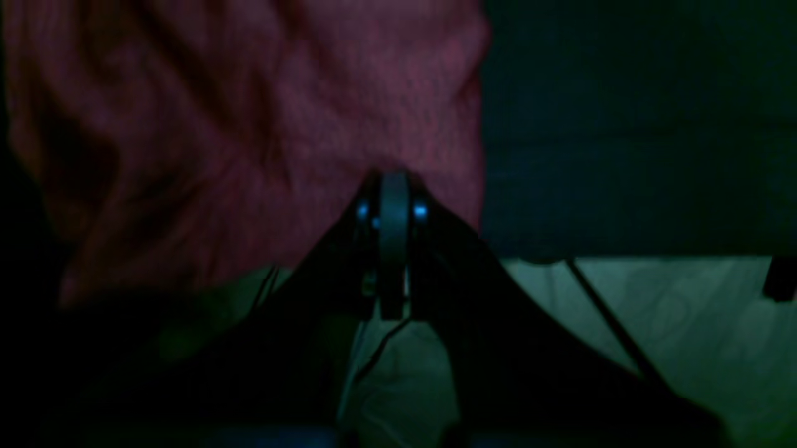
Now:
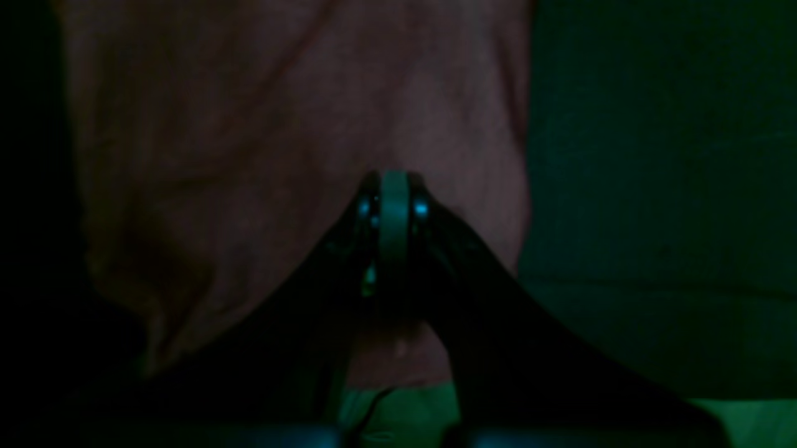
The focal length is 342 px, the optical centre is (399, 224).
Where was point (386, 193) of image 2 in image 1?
on the gripper
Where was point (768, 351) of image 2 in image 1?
[792, 198]
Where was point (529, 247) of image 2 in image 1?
[520, 115]
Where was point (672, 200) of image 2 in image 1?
[680, 30]
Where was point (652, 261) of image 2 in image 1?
[659, 109]
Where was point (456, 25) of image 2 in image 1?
out of view
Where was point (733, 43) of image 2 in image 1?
out of view
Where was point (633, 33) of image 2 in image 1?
out of view
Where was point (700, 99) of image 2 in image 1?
out of view
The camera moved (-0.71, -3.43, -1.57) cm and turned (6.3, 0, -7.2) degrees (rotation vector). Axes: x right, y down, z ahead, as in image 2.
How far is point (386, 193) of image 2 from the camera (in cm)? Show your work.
Same point in image 1: it moves with the camera, so can't triangulate
Depth ≈ 9.3 cm
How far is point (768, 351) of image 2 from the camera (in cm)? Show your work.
Same point in image 1: (792, 198)
Lens distortion: too large to triangulate
Depth ≈ 15.7 cm
